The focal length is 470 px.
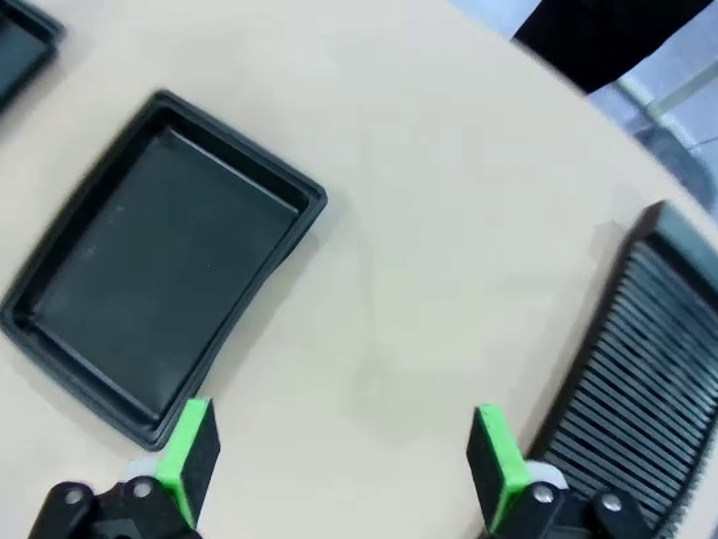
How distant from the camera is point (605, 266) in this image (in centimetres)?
34.4

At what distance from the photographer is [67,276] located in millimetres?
271

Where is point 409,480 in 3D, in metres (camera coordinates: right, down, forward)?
(0.035, 0.139, 0.289)

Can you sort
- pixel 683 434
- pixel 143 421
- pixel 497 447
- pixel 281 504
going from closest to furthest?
1. pixel 497 447
2. pixel 143 421
3. pixel 281 504
4. pixel 683 434

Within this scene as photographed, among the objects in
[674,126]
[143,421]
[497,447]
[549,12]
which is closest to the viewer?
[497,447]

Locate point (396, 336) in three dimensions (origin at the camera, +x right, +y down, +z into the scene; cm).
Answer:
(2.5, 4.4, 30.5)

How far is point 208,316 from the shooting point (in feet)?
0.935

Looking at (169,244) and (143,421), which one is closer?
(143,421)

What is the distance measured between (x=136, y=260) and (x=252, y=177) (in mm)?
94

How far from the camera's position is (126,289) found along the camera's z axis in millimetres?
279

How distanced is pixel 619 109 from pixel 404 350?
5.418ft

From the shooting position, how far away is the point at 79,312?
269 millimetres

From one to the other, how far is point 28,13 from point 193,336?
0.996 ft

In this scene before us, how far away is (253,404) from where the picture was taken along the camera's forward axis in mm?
281

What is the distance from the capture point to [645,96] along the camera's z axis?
1.490m

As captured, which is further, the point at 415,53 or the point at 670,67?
the point at 670,67

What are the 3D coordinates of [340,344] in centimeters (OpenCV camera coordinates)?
(-1.2, 4.8, 29.7)

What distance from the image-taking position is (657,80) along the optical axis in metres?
1.530

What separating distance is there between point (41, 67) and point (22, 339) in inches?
8.25

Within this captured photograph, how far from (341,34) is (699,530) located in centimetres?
55.8

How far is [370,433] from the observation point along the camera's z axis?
0.952ft

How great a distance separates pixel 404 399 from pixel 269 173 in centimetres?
16.9
